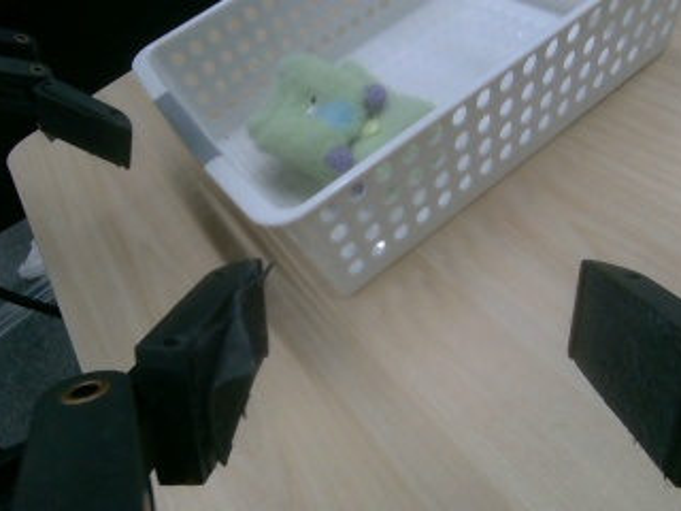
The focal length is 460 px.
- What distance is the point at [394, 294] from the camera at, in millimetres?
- 246 millimetres.
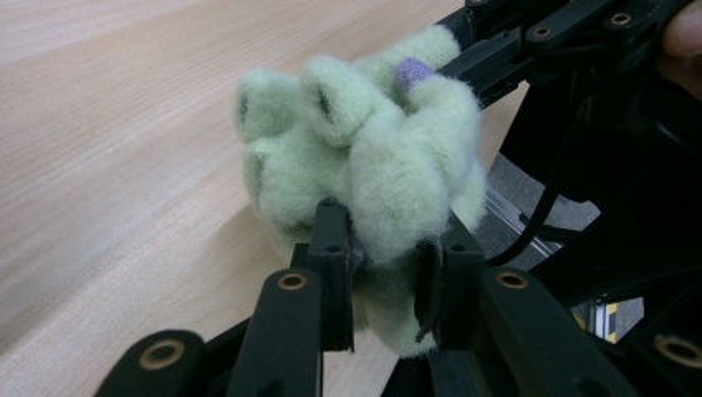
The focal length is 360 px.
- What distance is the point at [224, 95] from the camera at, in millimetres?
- 172 millimetres.
